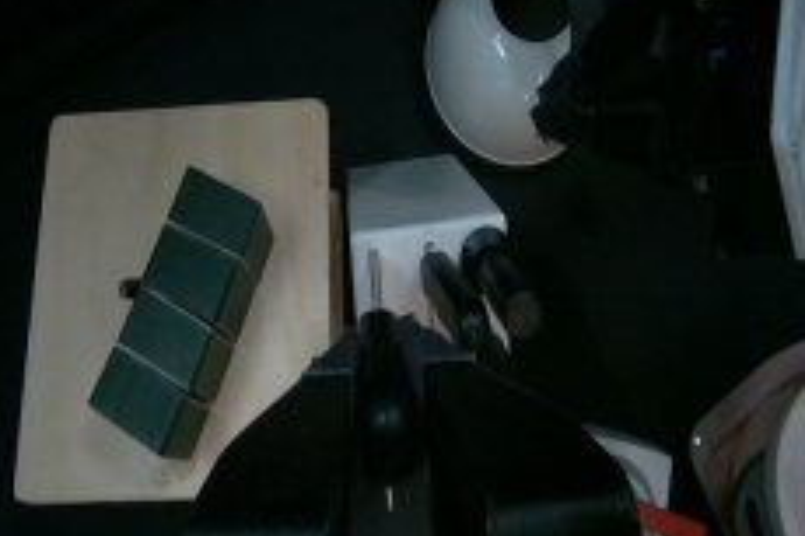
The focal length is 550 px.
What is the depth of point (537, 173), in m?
0.383
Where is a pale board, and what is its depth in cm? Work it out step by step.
Position in the image: (89, 197)
Opposite edges: (33, 301), (327, 301)
Size in pixels = 327 - 33 = 294 px
Actual size ≈ 14.4 cm
Distance from the camera = focal length * actual size / size in pixels = 550 * 14.4 / 294 = 26.9 cm
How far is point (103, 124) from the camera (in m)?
0.280
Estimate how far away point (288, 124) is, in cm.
27.6
